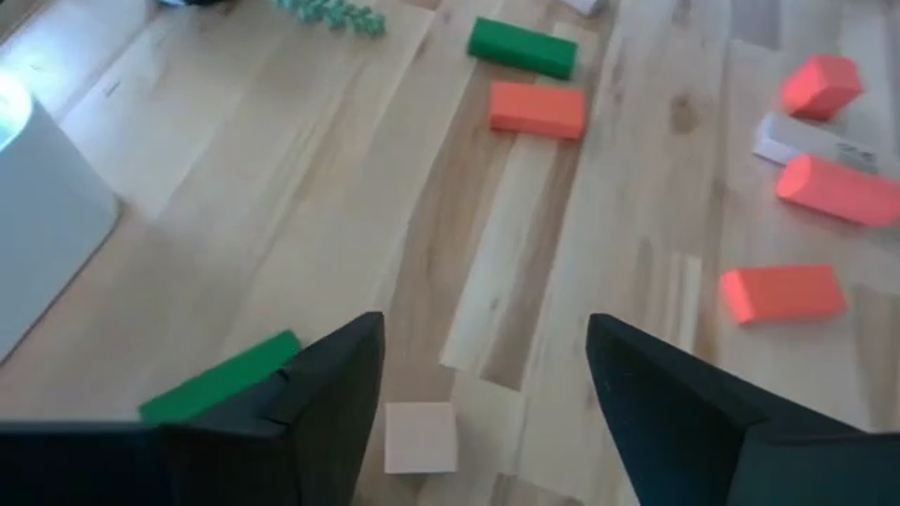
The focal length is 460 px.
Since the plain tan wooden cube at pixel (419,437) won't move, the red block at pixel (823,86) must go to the left in the image to meet it.
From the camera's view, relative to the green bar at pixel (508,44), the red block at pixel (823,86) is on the right.
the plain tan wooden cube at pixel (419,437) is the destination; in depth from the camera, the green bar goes closer
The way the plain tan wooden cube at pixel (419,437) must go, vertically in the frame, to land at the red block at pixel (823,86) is up.
